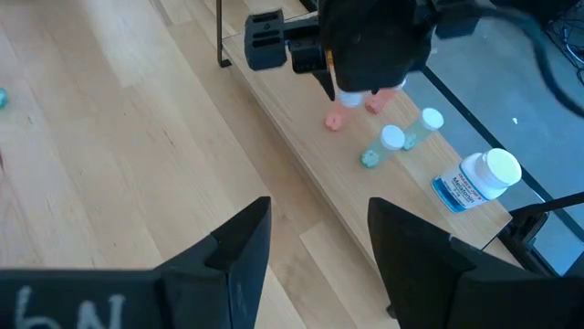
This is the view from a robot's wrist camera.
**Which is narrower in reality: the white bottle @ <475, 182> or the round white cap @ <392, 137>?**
The round white cap

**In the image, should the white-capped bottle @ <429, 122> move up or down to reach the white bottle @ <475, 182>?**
Down

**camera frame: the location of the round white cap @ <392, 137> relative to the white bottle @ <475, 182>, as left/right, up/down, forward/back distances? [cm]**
Left: 8.8 centimetres, up: 4.7 centimetres, forward: 0.1 centimetres

